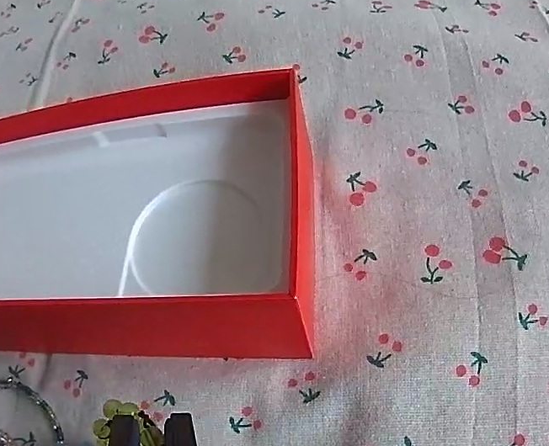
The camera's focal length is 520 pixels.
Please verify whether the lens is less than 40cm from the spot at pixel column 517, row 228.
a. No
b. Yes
b.
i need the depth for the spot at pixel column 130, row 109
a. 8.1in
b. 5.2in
a.
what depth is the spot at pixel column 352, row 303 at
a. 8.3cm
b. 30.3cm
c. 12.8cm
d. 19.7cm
d.
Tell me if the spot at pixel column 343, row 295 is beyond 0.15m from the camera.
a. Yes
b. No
a.
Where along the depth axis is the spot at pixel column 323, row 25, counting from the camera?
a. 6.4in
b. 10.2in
b.
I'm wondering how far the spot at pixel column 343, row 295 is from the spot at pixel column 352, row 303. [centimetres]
0.5cm
